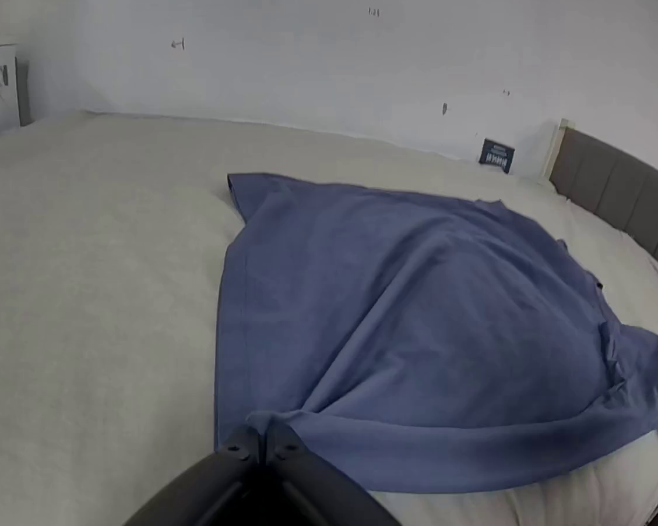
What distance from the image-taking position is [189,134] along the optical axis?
2.273 feet

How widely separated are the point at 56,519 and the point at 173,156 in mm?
568

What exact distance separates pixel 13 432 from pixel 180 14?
4.036 ft

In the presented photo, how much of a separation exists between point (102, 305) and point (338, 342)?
0.183 metres

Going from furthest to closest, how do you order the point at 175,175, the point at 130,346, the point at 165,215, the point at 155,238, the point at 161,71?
1. the point at 161,71
2. the point at 175,175
3. the point at 165,215
4. the point at 155,238
5. the point at 130,346

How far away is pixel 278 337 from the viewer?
0.224m

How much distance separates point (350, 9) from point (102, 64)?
2.930 ft

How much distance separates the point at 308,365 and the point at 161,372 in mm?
96

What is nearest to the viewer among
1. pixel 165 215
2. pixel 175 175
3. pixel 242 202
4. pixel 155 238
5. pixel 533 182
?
pixel 155 238

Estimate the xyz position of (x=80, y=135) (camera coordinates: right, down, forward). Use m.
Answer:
(-0.571, -0.322, 0.595)

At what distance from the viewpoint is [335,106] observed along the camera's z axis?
111.3 centimetres

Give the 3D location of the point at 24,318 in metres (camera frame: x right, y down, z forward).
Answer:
(-0.231, 0.040, 0.176)

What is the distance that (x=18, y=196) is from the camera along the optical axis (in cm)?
31.5

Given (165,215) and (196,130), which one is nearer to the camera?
(165,215)

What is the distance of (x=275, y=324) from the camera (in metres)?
0.233

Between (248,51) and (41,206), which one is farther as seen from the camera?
(248,51)

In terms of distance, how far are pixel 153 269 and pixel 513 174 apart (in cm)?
155.5

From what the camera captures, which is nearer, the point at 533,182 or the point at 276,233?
the point at 276,233

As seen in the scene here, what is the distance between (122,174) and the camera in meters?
0.423

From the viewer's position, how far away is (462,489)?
155 millimetres

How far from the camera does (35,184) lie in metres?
0.350

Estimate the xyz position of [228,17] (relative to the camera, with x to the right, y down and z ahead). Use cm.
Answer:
(-28.8, -83.3, 88.2)

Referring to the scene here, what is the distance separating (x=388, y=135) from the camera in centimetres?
120.1
